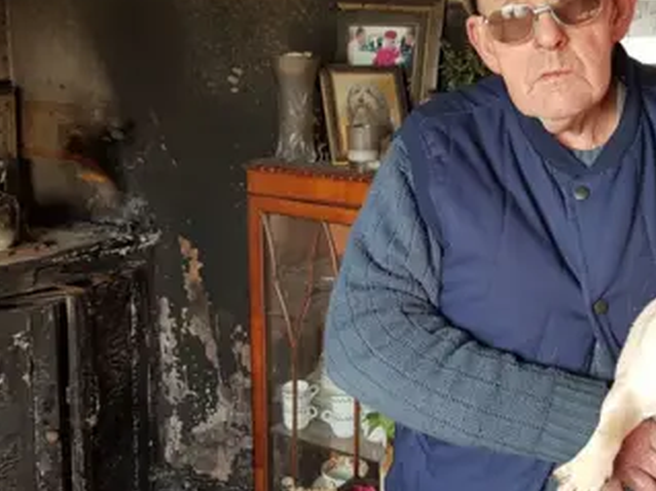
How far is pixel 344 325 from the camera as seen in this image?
4.27 ft

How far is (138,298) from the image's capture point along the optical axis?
309cm

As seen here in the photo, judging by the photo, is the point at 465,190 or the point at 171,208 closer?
the point at 465,190

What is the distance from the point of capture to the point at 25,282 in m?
2.81

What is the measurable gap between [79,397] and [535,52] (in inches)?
79.3

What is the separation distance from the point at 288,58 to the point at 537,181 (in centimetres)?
129

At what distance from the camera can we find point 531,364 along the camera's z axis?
3.92 ft

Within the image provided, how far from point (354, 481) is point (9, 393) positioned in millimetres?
957

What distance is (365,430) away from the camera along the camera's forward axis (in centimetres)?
254

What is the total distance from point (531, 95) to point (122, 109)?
204 cm

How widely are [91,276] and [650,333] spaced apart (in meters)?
2.11

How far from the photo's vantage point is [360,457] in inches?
100

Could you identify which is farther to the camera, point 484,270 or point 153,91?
point 153,91

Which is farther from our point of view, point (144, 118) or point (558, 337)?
point (144, 118)

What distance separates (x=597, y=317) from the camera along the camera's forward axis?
121 centimetres

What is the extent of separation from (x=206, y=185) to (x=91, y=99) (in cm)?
48

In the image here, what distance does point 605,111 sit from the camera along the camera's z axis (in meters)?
1.30

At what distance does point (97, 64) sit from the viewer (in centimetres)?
308

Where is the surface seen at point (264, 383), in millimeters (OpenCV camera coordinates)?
(-160, 348, 2571)

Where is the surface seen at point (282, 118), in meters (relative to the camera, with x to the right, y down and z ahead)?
(-0.11, -0.31, 2.49)

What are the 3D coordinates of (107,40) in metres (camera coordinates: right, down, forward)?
(-0.65, -0.61, 3.05)
